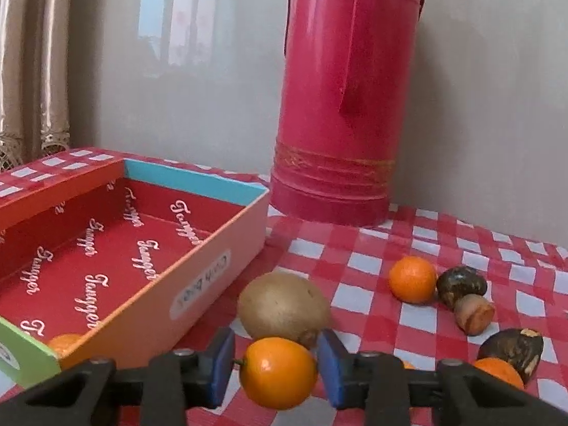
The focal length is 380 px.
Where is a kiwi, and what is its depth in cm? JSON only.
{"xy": [282, 305], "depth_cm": 22.2}
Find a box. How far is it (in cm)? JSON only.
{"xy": [117, 253], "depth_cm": 31.7}
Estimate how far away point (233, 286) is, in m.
0.299
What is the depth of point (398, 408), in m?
0.069
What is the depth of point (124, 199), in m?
0.390
